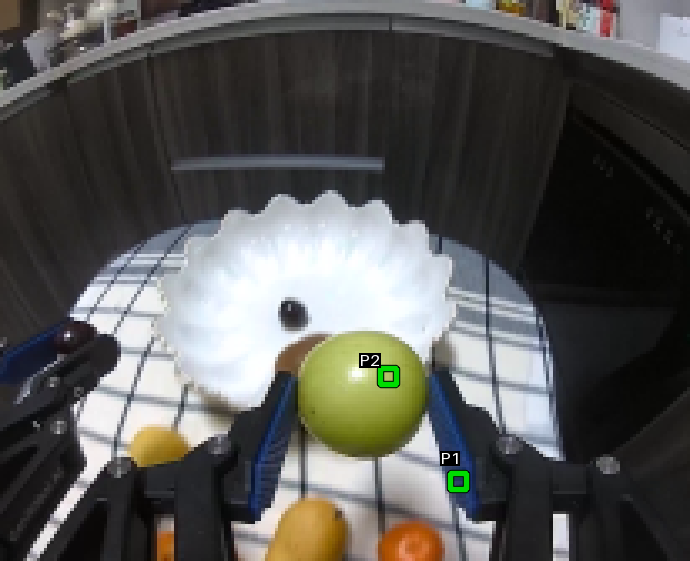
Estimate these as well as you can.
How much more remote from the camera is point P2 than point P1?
2.4 centimeters.
